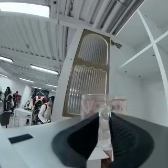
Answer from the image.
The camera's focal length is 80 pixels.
1. What's the range from the camera to the spot at (39, 40)? (in centimeters)
217.7
2. Estimate the camera's range to the spot at (85, 57). (in centimeters)
44.6
3. How far back from the lens is the spot at (146, 74)? (in centimeters)
41.6
4. Judge whether the spot at (89, 25) lies more than 75 cm away from the camera. Reply YES or NO.
YES
